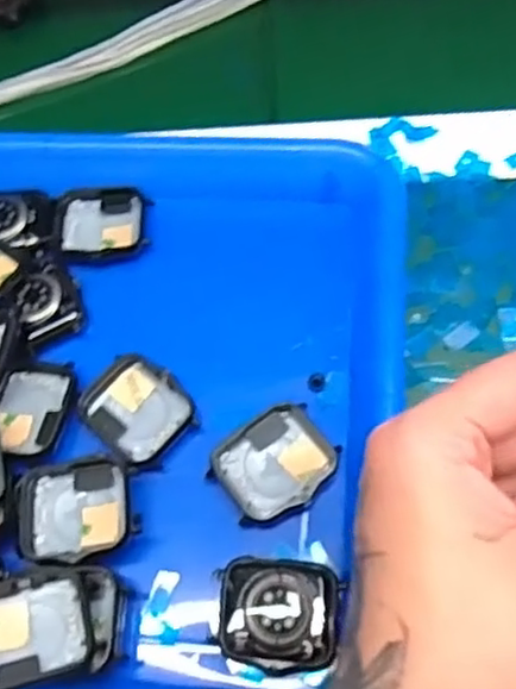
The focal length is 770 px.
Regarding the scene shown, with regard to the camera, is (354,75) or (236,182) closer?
(236,182)

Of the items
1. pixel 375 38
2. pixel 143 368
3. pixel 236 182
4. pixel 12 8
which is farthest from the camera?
pixel 375 38

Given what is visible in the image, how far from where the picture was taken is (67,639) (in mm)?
269

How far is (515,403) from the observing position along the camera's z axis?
0.704ft

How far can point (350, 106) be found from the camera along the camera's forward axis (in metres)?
1.174

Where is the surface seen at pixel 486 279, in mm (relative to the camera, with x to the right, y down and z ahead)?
(102, -29, 346)

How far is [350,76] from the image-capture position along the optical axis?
3.795ft

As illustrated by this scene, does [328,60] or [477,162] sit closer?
[477,162]

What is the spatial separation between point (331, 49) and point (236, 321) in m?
0.916

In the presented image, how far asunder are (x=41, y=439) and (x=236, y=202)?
0.140 metres

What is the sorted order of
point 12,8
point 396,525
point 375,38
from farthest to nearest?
point 375,38 → point 12,8 → point 396,525

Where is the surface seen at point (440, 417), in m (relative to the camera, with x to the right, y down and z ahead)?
(0.050, 0.020, 0.213)

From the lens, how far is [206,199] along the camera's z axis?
36.2 centimetres

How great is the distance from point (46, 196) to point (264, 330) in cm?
12.5

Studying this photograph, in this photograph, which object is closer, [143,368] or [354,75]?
[143,368]

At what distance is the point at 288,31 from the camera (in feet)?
3.751

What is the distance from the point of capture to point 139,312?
1.134ft

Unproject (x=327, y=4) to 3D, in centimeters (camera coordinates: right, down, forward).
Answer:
(10.0, -49.3, 111.0)

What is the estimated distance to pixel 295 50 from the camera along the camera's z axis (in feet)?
3.810

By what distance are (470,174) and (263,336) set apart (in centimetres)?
12.9

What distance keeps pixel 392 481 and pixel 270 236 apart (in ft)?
0.565

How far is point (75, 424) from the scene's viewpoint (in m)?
0.320
